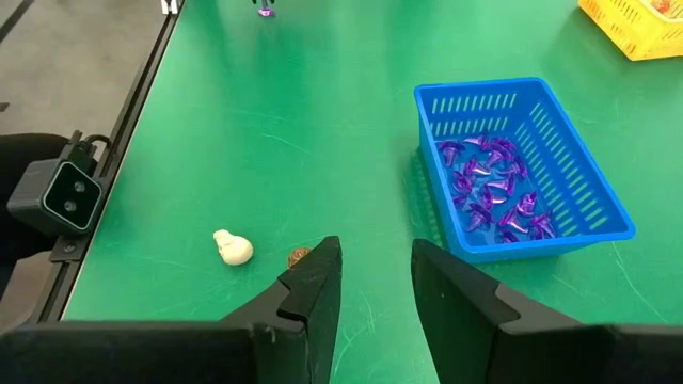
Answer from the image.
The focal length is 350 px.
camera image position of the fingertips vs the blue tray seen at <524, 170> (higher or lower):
lower
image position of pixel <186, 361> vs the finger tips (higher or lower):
lower
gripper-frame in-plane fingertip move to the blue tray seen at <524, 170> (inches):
right 5.8; down 1.3
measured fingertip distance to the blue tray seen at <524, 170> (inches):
9.9
